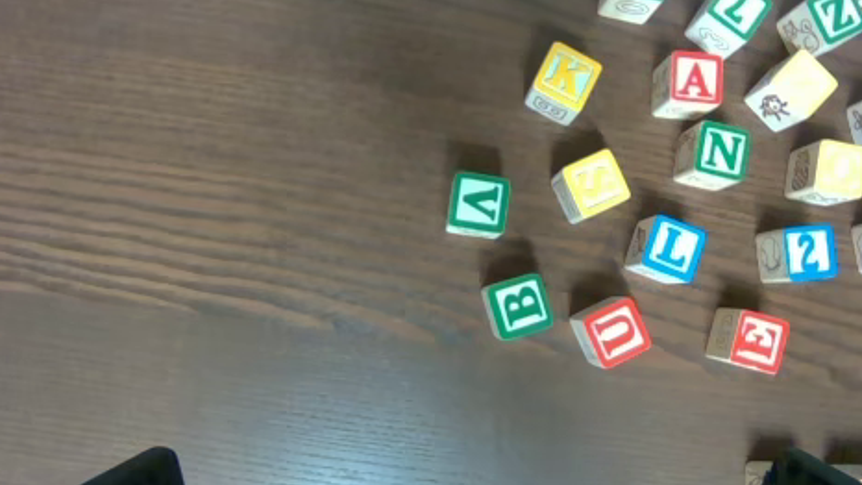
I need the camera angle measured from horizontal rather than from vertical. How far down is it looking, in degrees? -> 85°
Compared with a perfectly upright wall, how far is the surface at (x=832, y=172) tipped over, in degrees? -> 89°
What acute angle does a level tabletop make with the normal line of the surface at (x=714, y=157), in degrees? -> 89°
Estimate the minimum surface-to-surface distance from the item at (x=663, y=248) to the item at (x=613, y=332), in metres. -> 0.018 m
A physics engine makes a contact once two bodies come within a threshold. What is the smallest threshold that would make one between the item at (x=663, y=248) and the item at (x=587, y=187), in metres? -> 0.017 m
